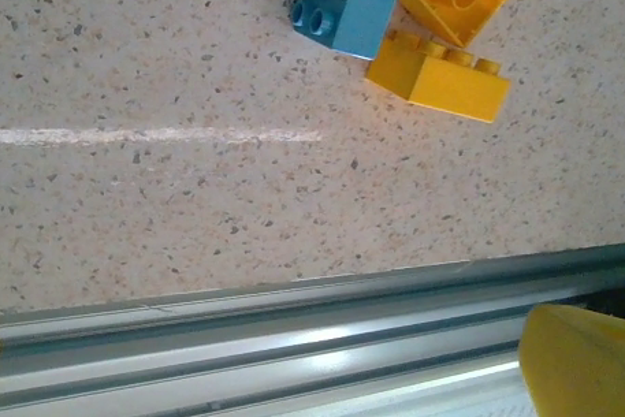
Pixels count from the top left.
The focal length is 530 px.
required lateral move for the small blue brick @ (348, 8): right
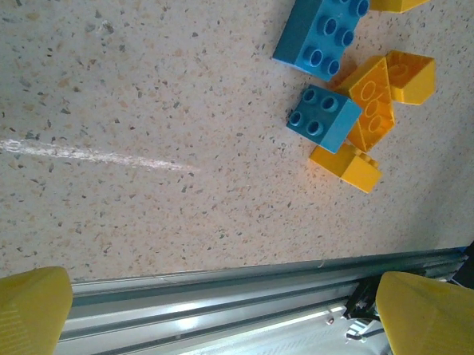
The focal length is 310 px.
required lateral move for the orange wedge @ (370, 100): right
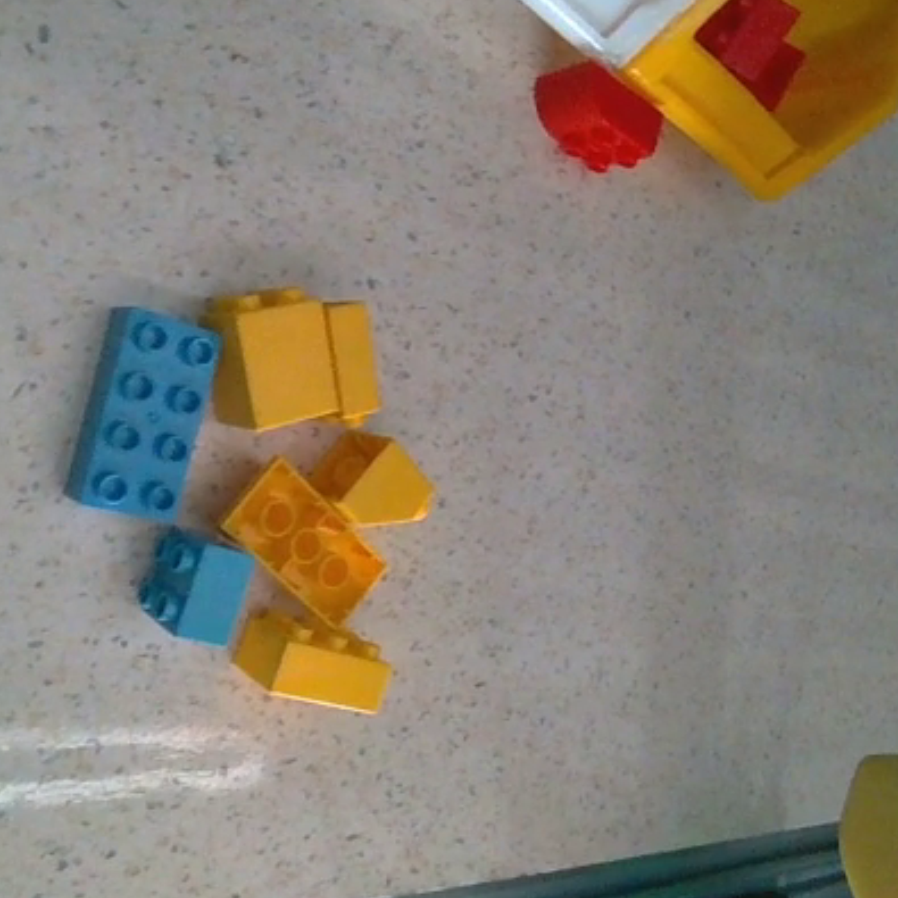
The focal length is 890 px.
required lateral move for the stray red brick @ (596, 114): right
